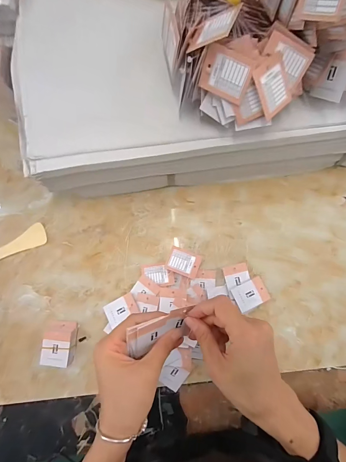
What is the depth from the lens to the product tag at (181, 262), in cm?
41.7
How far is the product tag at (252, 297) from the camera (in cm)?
41.4
